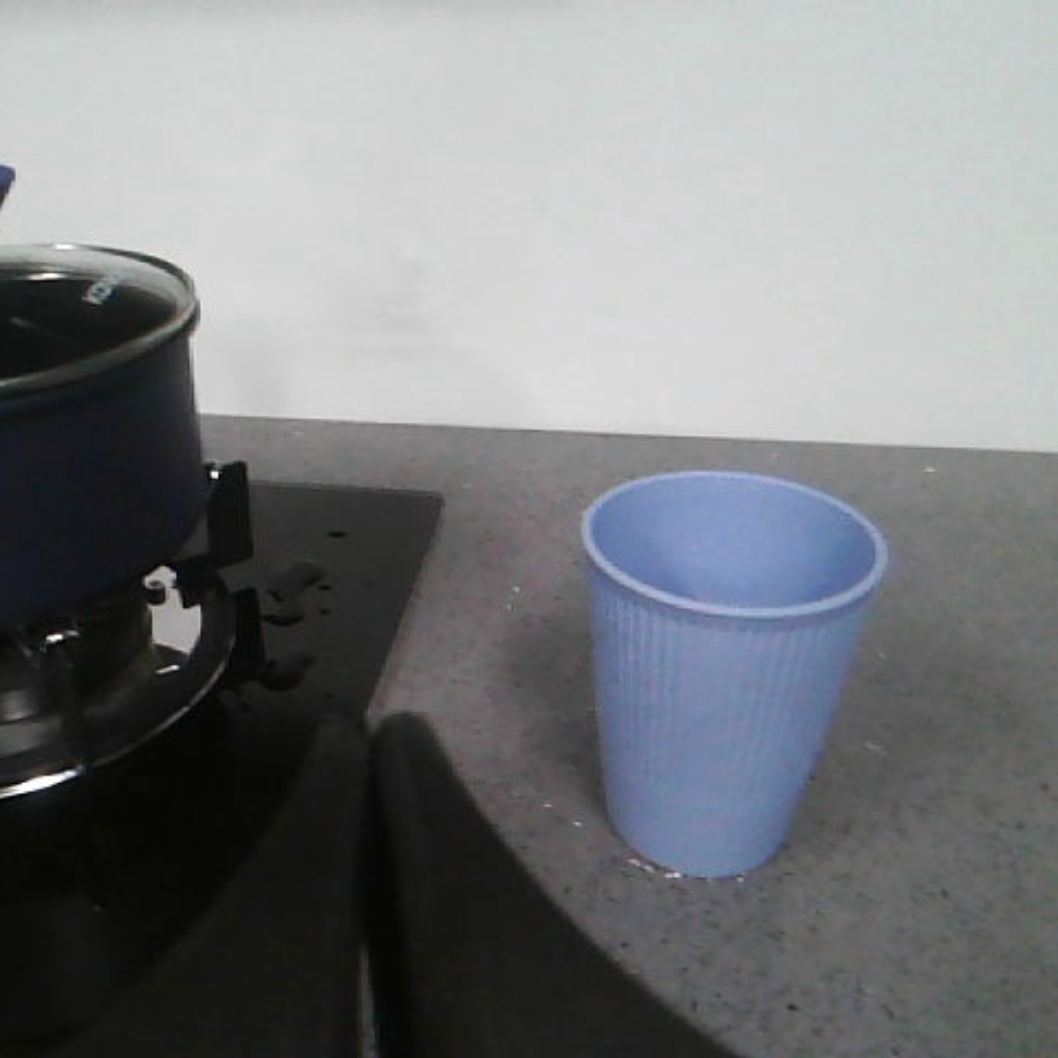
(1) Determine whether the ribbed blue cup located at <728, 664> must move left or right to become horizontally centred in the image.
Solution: left
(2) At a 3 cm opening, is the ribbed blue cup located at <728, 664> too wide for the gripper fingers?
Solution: yes
